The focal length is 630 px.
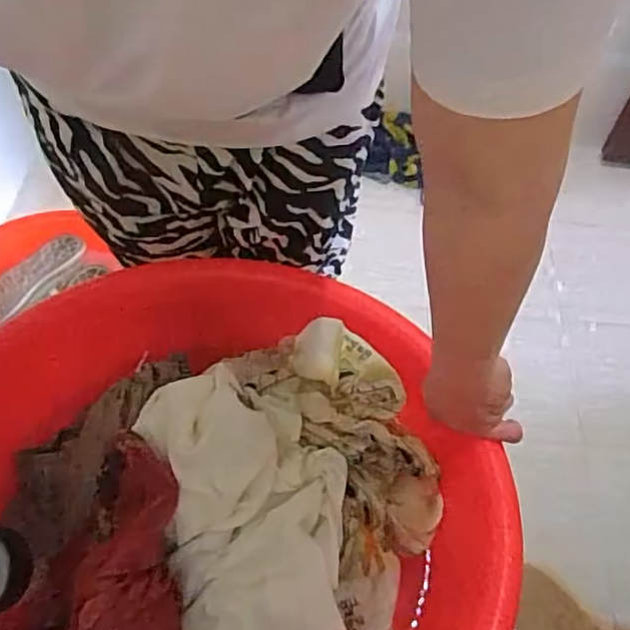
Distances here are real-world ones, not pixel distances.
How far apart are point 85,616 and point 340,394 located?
0.279m

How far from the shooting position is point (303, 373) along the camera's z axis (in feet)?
2.002

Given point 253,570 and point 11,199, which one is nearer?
point 253,570

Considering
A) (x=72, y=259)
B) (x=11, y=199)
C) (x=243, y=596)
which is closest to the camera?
(x=243, y=596)

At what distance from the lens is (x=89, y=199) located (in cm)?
66.5

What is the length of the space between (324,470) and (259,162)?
0.303 meters

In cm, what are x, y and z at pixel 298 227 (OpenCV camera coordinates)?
(-1.7, -9.5, 69.3)

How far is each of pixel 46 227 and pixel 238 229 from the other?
773 millimetres

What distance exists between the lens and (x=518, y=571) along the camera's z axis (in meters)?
0.499

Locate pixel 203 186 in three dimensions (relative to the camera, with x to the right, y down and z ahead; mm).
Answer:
(-111, -128, 634)

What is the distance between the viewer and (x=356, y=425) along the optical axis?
0.584 meters

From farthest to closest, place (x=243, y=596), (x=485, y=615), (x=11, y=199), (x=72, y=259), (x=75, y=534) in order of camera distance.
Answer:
(x=11, y=199), (x=72, y=259), (x=75, y=534), (x=243, y=596), (x=485, y=615)

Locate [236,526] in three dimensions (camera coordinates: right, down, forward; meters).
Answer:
(-0.068, 0.183, 0.538)

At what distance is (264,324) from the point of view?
71.7 centimetres

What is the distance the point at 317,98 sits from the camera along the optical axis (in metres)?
0.543

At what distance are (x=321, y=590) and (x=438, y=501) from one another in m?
0.144

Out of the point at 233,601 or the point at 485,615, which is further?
the point at 233,601

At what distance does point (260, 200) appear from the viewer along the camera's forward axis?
654 millimetres

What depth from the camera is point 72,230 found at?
1328 millimetres

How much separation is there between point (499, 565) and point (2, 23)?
0.492 metres

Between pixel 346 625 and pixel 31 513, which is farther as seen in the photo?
pixel 31 513

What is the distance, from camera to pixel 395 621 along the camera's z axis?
547 millimetres

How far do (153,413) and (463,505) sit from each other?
0.970 feet
